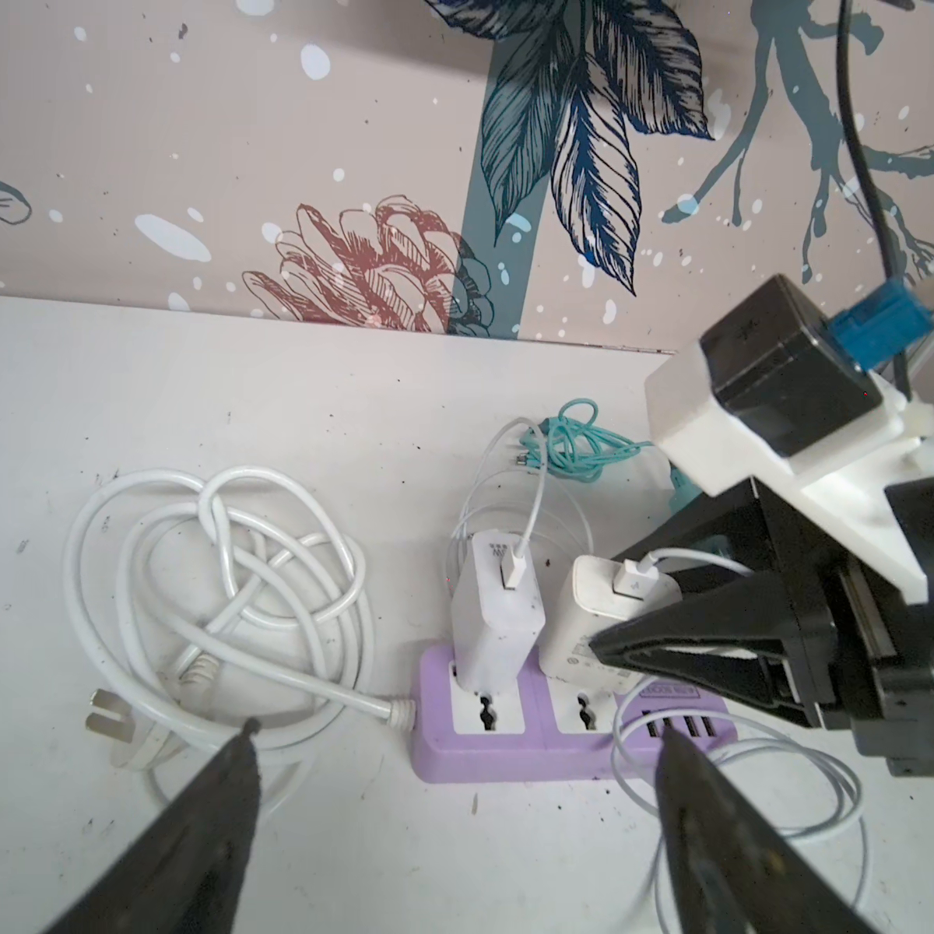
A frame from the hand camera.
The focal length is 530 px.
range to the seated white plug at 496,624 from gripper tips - 123mm
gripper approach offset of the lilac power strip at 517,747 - 92mm
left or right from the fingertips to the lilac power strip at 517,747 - right
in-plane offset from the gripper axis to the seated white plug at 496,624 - right 18mm / down 68mm
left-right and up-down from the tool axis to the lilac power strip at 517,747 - right 29mm / down 127mm
